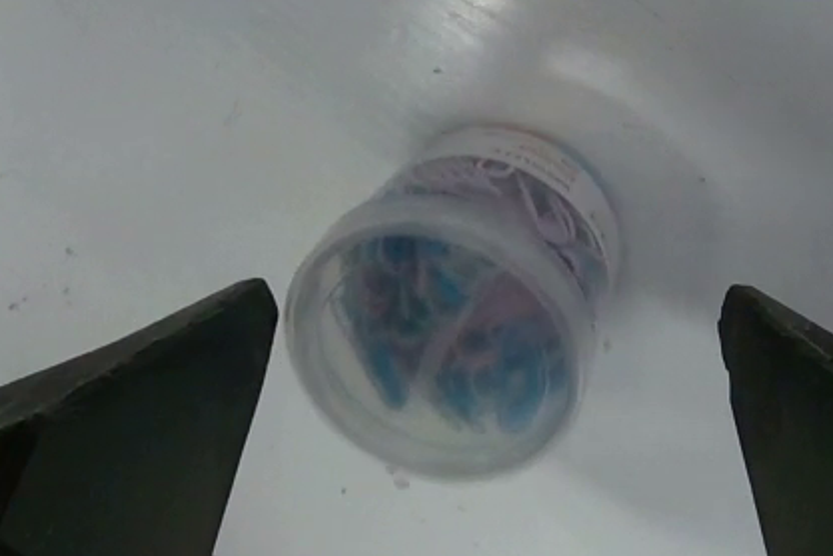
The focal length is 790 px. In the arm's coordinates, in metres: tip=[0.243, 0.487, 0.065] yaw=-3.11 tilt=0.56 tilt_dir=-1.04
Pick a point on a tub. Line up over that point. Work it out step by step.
Tub: pixel (446, 351)
Going straight down, the gripper lands at: (493, 303)
Error right in the image ≈ -0.007 m
Error up in the image ≈ -0.009 m
Image right, in the arm's axes = (cos(yaw), sin(yaw)) = (cos(-3.11), sin(-3.11)) = (-1.000, -0.032)
Image up, in the arm's axes = (-sin(yaw), cos(yaw)) = (0.032, -1.000)
Move = error right × image right + error up × image up = -0.007 × (-1.000, -0.032) + (-0.009) × (0.032, -1.000) = (0.007, 0.009) m
New position = tip + move = (0.243, 0.487) + (0.007, 0.009) = (0.250, 0.496) m
Distance to move = √(0.007² + 0.009²) = 0.011 m
Lined up to begin with (within 0.02 m)? 0.011 < 0.02, so yes
